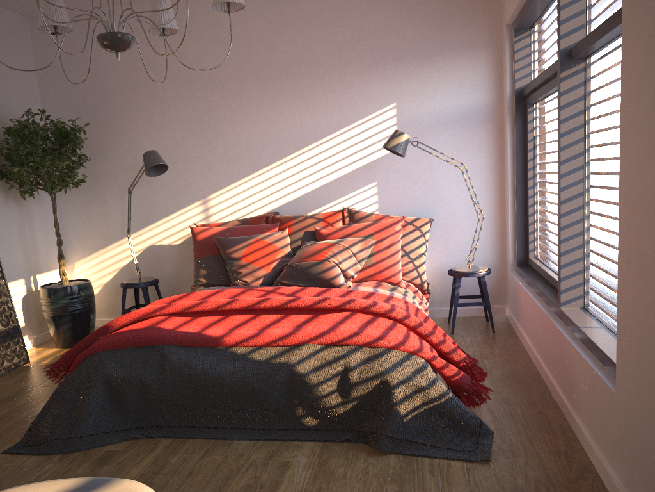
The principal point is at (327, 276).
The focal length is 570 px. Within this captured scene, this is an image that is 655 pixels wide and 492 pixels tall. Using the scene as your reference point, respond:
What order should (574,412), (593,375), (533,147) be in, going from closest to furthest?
(593,375) → (574,412) → (533,147)

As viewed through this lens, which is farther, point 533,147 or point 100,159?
point 100,159

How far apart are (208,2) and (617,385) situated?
14.6 feet

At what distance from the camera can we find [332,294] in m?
3.43

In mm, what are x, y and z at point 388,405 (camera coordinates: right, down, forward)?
(290, 611, 2693)

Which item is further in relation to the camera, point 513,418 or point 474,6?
point 474,6

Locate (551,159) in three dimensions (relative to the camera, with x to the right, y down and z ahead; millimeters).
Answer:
(1499, -788, 3787)

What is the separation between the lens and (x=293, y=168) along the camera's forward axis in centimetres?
502

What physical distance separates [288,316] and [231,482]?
0.99m

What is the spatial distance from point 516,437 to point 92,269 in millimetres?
4329

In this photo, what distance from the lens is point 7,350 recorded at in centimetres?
437

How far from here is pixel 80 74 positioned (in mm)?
5175

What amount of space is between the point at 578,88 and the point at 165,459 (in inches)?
111

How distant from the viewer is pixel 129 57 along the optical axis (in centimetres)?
507

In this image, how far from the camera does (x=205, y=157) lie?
5.13 metres

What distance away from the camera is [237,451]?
110 inches

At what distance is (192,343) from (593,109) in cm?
238

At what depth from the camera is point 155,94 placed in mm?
5094

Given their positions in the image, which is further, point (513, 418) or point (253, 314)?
point (253, 314)

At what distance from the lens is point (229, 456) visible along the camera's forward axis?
2738 mm

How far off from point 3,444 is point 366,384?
78.5 inches

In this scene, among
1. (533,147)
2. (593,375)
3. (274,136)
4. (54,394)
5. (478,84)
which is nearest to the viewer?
(593,375)

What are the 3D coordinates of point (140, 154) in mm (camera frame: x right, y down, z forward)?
(-1725, -1128, 5221)
